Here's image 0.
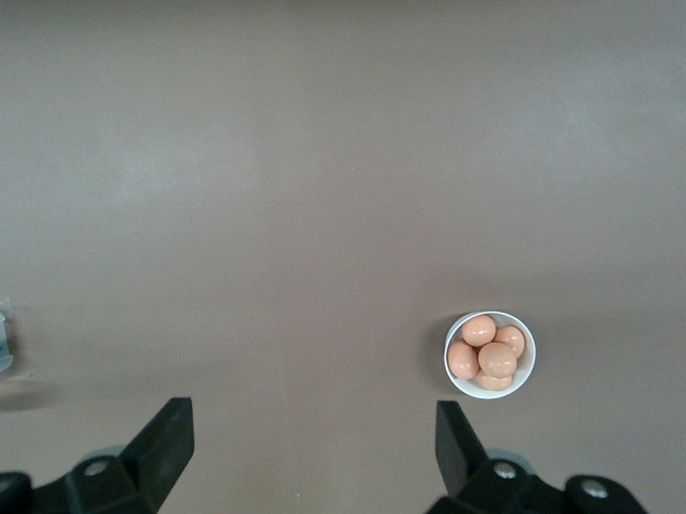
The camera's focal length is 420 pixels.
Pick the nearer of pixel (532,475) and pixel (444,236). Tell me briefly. Pixel (532,475), by the look of it.
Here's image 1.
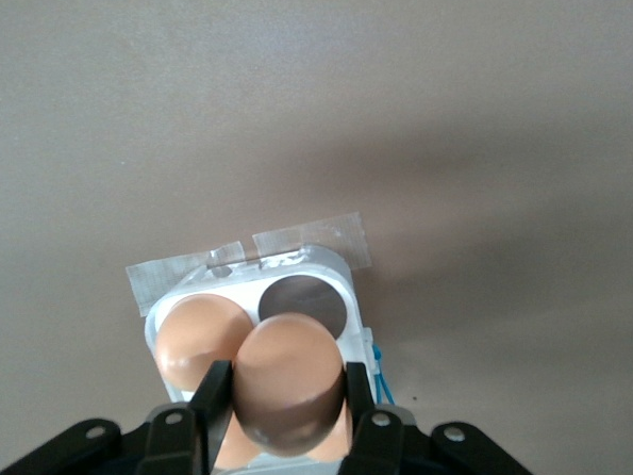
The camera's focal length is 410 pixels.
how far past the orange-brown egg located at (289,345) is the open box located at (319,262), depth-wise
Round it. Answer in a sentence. I'd say 0.04 m.
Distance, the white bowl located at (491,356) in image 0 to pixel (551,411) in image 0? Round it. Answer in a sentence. I get 0.17 m.
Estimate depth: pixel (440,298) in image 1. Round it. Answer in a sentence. It's 0.22 m away.
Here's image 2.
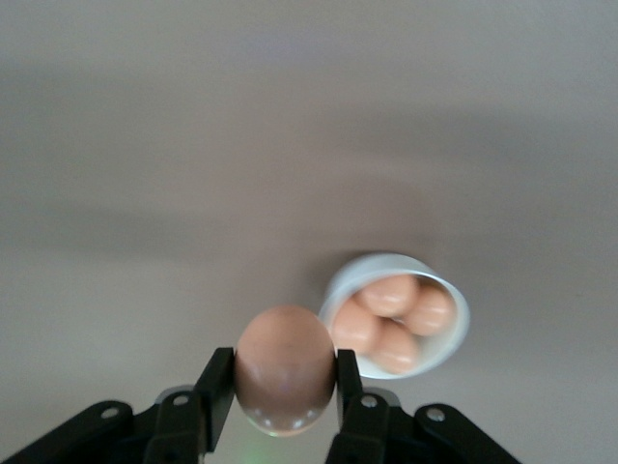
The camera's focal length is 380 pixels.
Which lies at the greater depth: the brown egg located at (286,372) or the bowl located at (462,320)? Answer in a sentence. It's the bowl.
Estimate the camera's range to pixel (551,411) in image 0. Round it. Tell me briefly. Around 0.59 m.
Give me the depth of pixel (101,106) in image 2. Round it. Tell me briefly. 0.26 m from the camera.
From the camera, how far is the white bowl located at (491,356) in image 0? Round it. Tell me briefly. 0.51 m.
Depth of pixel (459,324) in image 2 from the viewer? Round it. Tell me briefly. 0.32 m.
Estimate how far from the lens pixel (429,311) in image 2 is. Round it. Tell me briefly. Looks like 0.31 m.
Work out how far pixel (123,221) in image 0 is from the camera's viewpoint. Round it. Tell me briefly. Approximately 0.56 m.
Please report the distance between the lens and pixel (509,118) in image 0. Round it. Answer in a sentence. The camera is 0.54 m from pixel (509,118) in image 0.
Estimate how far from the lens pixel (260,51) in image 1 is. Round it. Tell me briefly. Somewhere near 0.19 m.
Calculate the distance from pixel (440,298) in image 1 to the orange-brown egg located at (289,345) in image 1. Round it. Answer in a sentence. They're about 0.11 m apart.
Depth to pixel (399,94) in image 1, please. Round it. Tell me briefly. Looks like 0.19 m.
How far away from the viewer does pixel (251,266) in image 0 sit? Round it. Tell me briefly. Looks like 0.57 m.
